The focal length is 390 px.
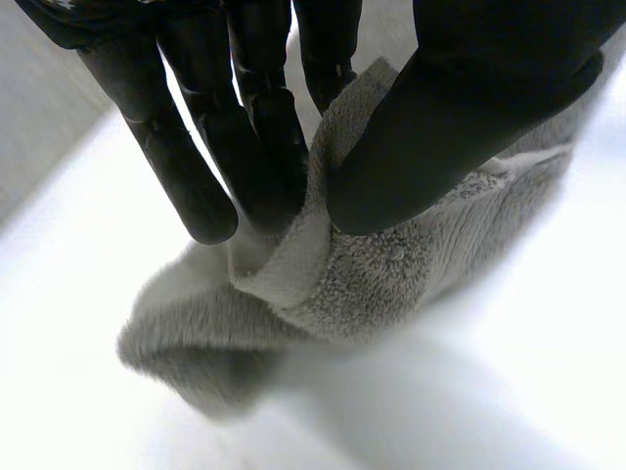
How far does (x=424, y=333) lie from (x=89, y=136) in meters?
0.653

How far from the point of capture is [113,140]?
59.0 cm

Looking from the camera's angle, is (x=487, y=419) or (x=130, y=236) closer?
(x=487, y=419)

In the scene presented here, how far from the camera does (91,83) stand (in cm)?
62.9

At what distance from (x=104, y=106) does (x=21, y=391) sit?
48.5 centimetres

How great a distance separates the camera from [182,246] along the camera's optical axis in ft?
1.188

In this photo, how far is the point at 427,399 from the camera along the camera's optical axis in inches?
7.27

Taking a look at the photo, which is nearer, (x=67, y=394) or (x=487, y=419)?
(x=487, y=419)

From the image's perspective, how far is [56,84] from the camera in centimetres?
59.3

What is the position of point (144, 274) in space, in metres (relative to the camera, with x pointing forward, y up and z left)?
(0.366, -0.035, 0.162)

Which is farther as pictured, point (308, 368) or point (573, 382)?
point (308, 368)

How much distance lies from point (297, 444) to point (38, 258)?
0.449 meters

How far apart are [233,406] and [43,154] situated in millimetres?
580

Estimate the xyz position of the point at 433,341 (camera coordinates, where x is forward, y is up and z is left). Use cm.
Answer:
(19.8, -5.3, -6.2)

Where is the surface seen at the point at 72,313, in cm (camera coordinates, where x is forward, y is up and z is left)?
(37.8, -7.5, 24.0)

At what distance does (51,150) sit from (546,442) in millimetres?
722

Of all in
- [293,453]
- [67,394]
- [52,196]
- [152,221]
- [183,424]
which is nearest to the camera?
[293,453]

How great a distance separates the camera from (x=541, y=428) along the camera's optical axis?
16.0cm

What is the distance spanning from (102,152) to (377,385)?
563 millimetres

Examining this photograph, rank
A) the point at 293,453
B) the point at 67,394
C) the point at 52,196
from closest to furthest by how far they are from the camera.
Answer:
the point at 293,453 < the point at 67,394 < the point at 52,196

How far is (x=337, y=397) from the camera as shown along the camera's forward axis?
0.205 metres

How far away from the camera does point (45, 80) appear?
1.912 ft

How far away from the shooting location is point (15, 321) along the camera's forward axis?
41.9 cm
